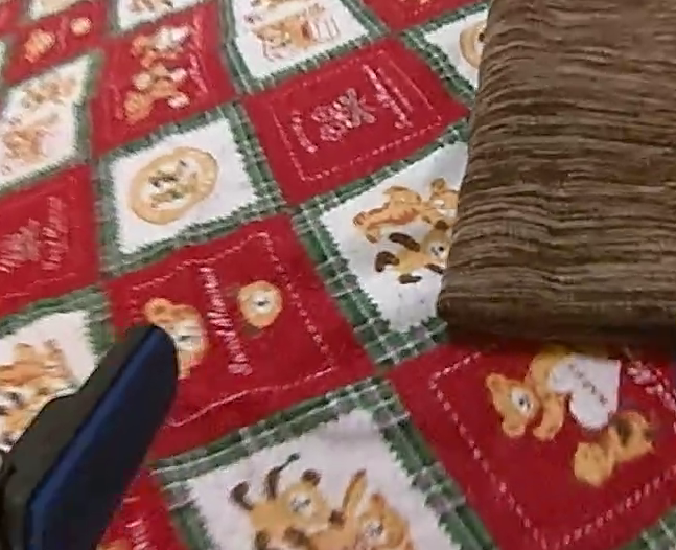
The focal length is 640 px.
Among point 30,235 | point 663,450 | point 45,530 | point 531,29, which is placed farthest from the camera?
point 30,235

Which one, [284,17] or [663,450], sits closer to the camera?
[663,450]

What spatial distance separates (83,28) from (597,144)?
16.09 inches

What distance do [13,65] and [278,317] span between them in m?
0.362

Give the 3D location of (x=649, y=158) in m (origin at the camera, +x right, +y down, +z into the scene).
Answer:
(0.114, -0.040, 0.213)

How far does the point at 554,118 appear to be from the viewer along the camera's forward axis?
0.738ft

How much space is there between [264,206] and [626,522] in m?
0.193

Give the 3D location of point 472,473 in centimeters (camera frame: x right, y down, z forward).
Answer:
(4.1, 6.5, 19.8)

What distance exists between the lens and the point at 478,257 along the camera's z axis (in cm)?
21.4

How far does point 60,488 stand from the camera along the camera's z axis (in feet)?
0.247

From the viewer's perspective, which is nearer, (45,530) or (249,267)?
(45,530)

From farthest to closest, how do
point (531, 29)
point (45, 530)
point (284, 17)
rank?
point (284, 17)
point (531, 29)
point (45, 530)

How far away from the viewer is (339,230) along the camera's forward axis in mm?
261

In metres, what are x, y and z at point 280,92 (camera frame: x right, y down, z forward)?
(-0.032, -0.096, 0.330)

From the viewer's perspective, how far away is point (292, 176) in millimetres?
289

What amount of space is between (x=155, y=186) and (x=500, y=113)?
172 millimetres

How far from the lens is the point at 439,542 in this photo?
0.189 metres

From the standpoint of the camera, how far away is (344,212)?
265 millimetres

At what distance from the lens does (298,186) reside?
0.930ft

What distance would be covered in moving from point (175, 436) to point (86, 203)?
0.148 meters

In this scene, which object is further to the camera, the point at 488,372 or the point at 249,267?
the point at 249,267

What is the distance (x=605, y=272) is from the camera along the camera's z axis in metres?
0.202

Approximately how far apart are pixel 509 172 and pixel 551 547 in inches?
5.25
